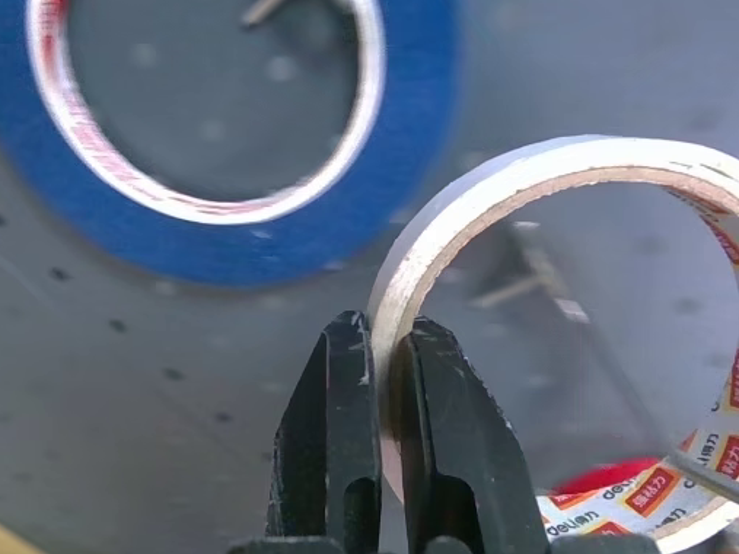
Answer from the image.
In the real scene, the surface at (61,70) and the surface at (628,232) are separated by 0.155 m, point to point.
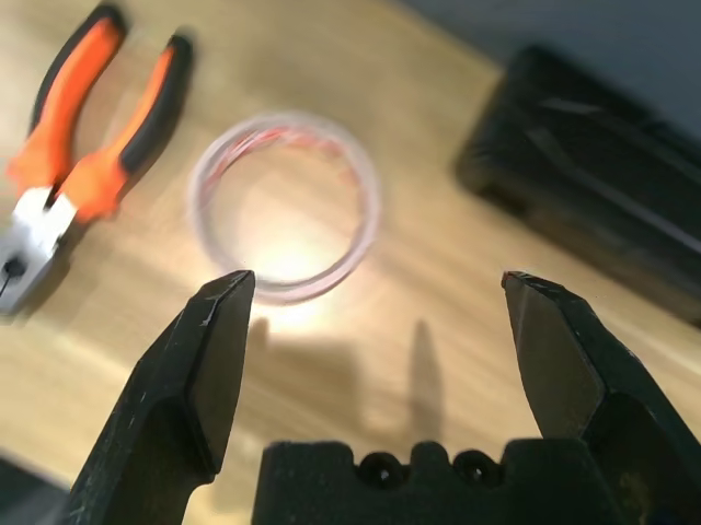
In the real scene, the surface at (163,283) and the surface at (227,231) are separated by 0.037 m, point to point.
